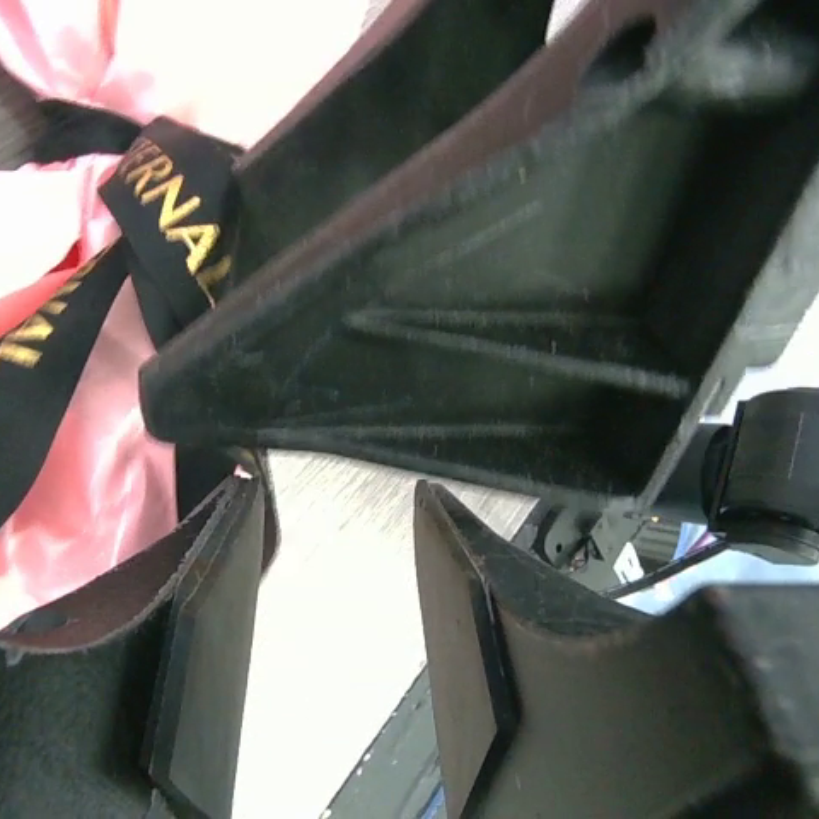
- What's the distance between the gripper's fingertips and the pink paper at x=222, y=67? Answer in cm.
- Approximately 14.6 cm.
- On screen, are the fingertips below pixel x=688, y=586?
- No.
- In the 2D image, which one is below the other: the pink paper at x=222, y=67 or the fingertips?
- The fingertips.
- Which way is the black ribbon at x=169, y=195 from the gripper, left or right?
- Left.
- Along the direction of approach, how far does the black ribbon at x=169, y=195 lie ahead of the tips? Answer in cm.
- Approximately 3.7 cm.
